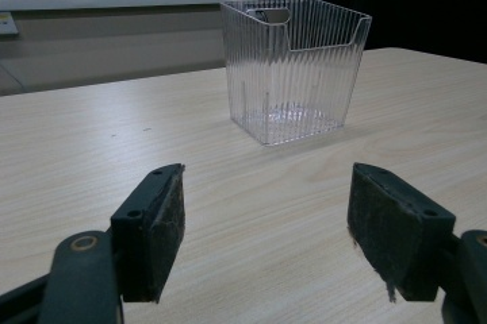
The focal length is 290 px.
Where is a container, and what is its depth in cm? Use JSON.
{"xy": [294, 84], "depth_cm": 24.6}
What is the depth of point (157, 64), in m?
1.52
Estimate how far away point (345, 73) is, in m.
0.27
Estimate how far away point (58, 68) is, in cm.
133.0
